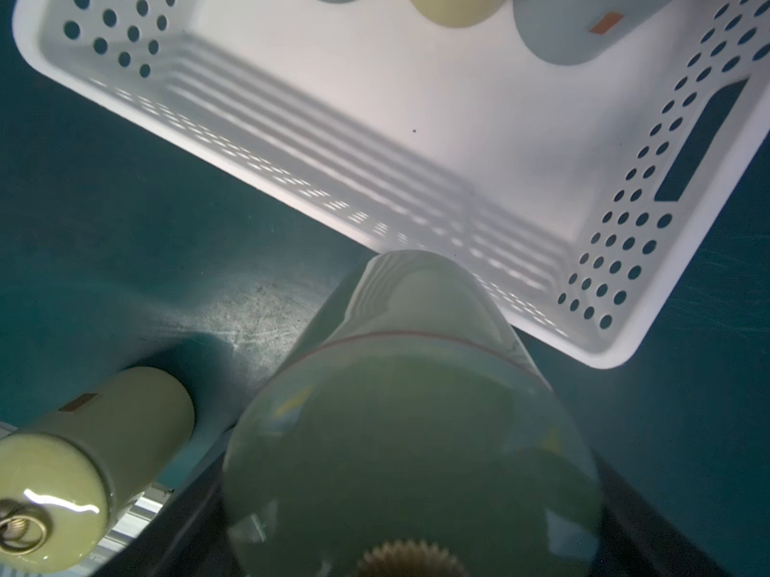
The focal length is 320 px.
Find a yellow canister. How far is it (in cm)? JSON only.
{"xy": [70, 449], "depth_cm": 17.9}
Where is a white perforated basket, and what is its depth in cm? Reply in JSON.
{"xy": [630, 225], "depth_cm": 20.6}
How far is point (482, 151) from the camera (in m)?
0.237
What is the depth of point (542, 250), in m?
0.249
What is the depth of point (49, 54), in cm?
14.9
